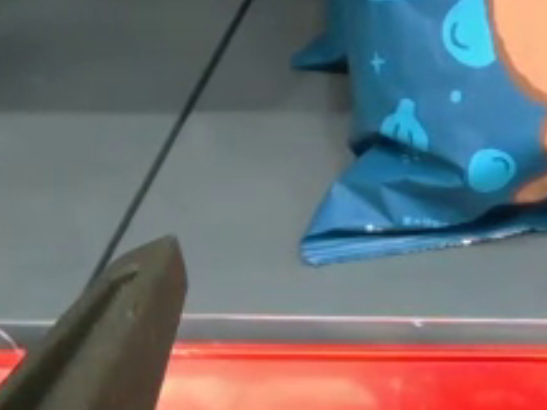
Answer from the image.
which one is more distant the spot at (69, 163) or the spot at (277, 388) the spot at (69, 163)
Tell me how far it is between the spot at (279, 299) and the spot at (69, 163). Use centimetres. ~12.6 cm
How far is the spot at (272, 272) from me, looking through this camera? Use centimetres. ~29.1 cm
